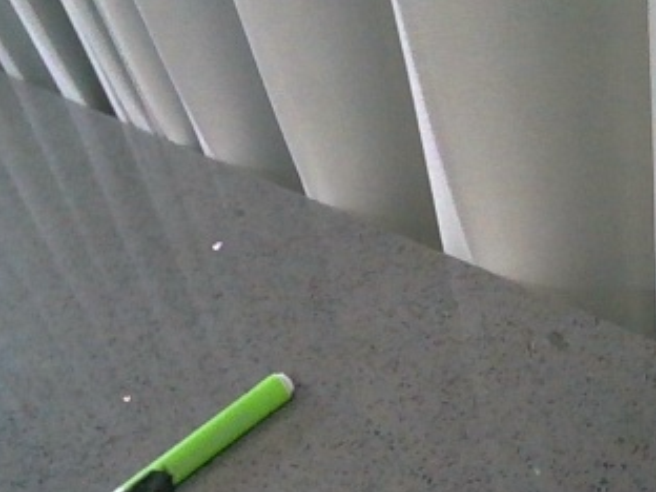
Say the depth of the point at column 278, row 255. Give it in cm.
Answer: Approx. 56.4 cm.
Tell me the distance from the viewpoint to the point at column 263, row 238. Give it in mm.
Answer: Approx. 588 mm.
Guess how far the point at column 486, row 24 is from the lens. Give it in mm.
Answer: Approx. 393 mm.
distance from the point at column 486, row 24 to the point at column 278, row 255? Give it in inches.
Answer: Approx. 9.0 in.
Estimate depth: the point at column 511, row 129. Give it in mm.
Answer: Approx. 427 mm.
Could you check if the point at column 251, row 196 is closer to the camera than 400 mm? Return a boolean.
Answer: False
